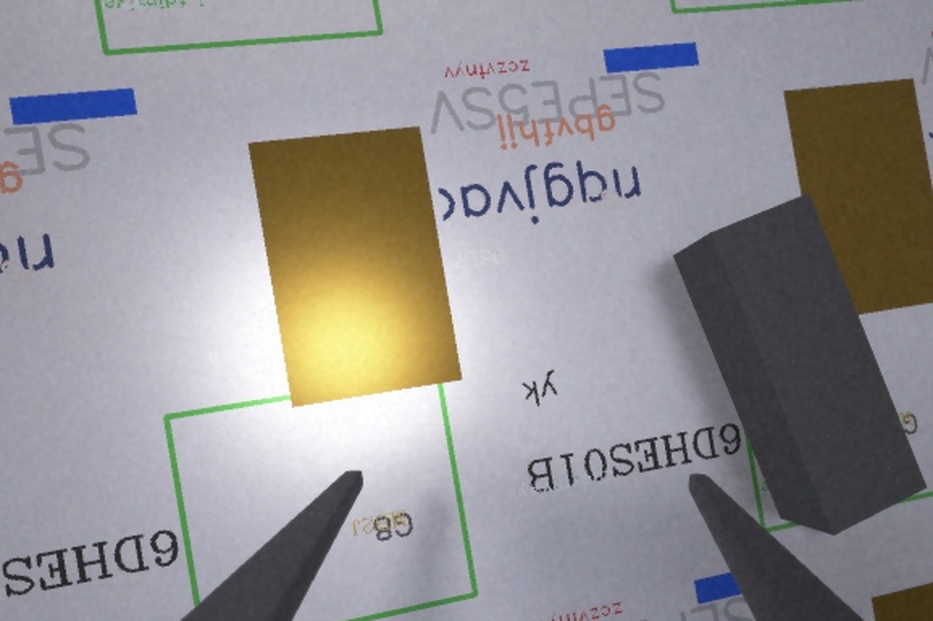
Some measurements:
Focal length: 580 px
How big is the sideways gap from the hand to the block near (799, 368), and which way in millimetres? Roughly is fine. Format: JSON Use signs: + is right. -> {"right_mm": 135}
How big is the sideways gap from the hand to pixel (178, 591), and which way in millimetres? Roughly is fine. Format: JSON Count right as positive. -> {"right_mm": -168}
How far off are the gripper fingertips from pixel (530, 376) in millimetres? Roughly is fine. Format: JSON -> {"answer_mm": 150}
Homework: in the wrist camera image, how far above or below the gripper axis is pixel (178, 591) in millimetres? Roughly is fine. Format: JSON Positive means down. -> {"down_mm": 108}
Question for the scene: gripper goes 70 millimetres ahead in its facing direction — is the block near (799, 368) still beyond it? Format: JSON -> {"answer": true}
Depth of pixel (178, 591) from the viewer in millimetres? Roughly is fine. Format: JSON -> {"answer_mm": 284}
